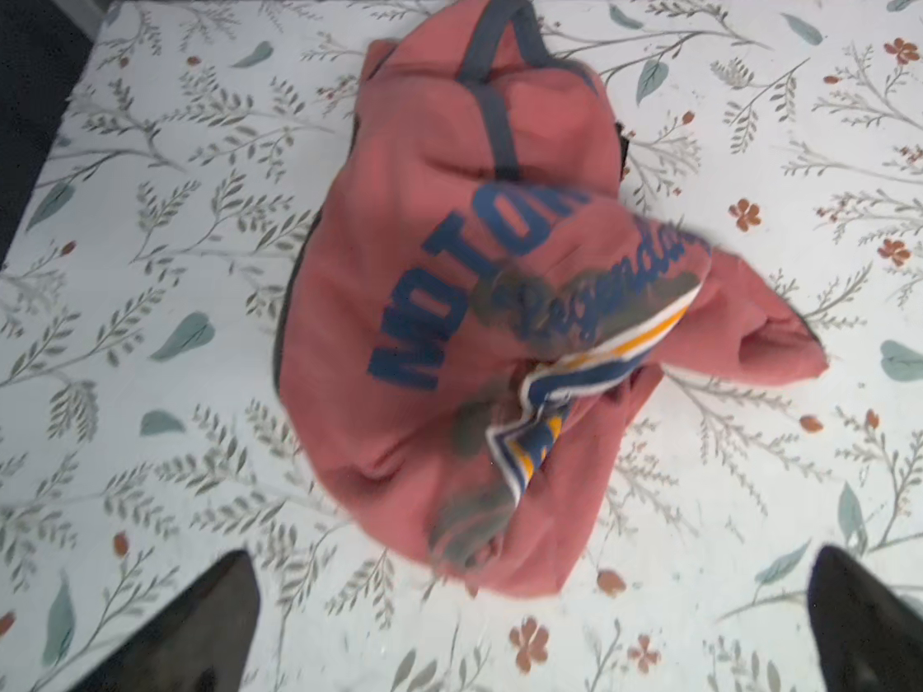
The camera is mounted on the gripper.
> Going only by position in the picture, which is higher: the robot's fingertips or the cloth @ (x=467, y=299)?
the cloth @ (x=467, y=299)
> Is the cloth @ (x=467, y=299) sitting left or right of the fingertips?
left
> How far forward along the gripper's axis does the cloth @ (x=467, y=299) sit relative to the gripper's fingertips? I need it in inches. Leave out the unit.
4.5
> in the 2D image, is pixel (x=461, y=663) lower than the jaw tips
yes
